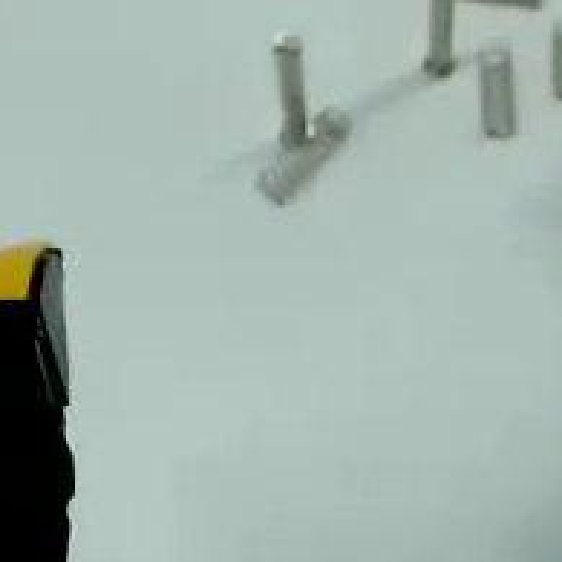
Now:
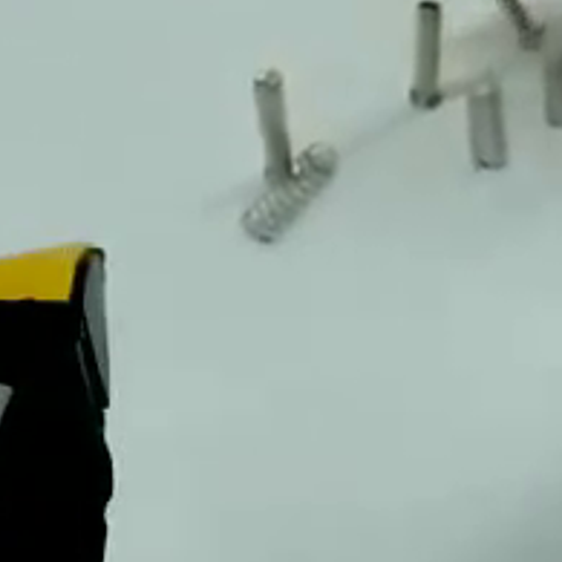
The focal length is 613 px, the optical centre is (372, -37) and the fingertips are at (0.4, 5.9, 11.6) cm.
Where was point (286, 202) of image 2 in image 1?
[300, 165]
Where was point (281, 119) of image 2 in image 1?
[298, 83]
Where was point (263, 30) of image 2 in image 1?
out of view
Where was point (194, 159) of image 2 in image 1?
[210, 123]
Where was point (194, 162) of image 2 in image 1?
[210, 126]
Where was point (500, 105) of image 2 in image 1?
[510, 75]
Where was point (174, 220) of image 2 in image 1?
[184, 186]
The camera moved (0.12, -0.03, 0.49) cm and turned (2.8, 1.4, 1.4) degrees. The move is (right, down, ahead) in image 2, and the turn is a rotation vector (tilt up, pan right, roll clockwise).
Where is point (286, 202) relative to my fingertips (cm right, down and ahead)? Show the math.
In image 1: (300, 165)
Lens distortion: too large to triangulate
Estimated depth: about 24.9 cm
Right of the camera: about -3.7 cm
Down from the camera: about 10.3 cm
From the fingertips = (right, down, depth) - fingertips = (-3.7, 10.3, 24.9) - (0.4, 5.9, 11.6) = (-4.1, 4.4, 13.3) cm
Between the fingers? no
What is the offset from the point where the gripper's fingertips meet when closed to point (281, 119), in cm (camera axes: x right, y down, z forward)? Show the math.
In image 1: (298, 83)
Lens distortion: small
Without the rotation = (298, 83) rotated by (-2.8, -1.4, -1.4) degrees = (285, 117)
Disparity in x = 285 - 281 = 4 px, too small to triangulate
Estimated depth: about 24.4 cm
Right of the camera: about -3.7 cm
Down from the camera: about 6.4 cm
From the fingertips = (right, down, depth) - fingertips = (-3.7, 6.4, 24.4) - (0.4, 5.9, 11.6) = (-4.1, 0.5, 12.8) cm
Between the fingers? no
